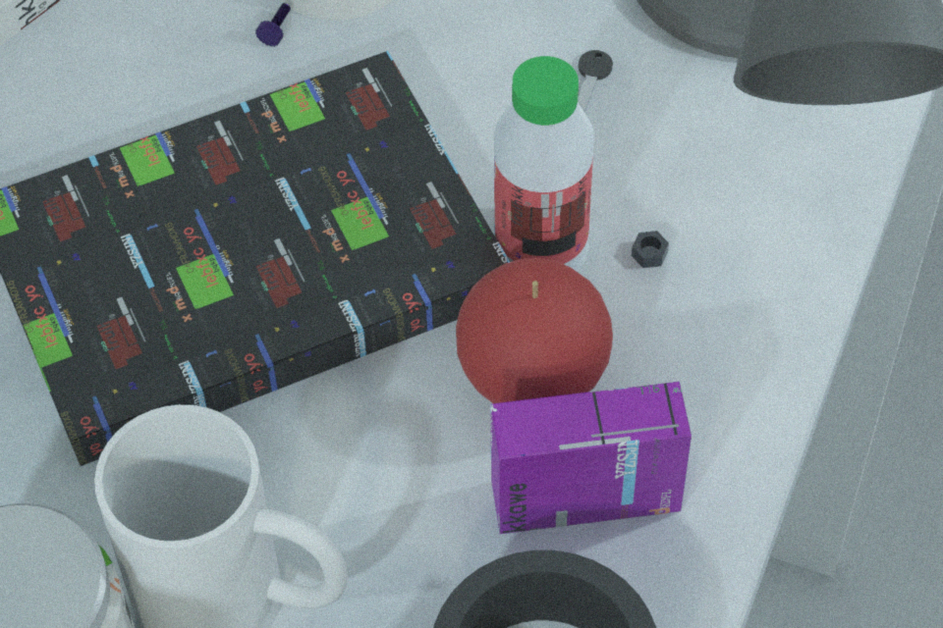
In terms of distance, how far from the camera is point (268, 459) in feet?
3.33

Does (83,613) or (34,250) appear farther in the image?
(34,250)

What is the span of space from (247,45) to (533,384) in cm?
28.8

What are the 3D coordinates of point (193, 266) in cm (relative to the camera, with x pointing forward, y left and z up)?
(104.8, 13.5, 2.3)

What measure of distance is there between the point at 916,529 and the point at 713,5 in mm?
946

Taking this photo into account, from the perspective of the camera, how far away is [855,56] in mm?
897

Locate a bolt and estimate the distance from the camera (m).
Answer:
(272, 27), 1.144 m

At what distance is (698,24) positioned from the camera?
44.74 inches

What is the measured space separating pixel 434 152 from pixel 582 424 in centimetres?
20.4

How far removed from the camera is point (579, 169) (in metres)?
1.00

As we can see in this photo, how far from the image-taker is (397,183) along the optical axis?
107.5 centimetres

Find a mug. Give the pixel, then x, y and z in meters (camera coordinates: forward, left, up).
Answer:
[191,497], at (0.962, 0.124, -0.081)

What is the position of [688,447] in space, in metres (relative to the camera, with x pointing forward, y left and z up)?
(0.947, -0.095, -0.059)

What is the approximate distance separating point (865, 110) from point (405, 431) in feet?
1.00

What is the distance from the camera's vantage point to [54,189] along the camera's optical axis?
1.07 metres

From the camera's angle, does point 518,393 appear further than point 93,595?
Yes

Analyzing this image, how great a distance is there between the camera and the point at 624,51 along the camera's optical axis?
1.15 meters

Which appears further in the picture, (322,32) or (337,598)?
(322,32)

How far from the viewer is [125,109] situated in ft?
3.72
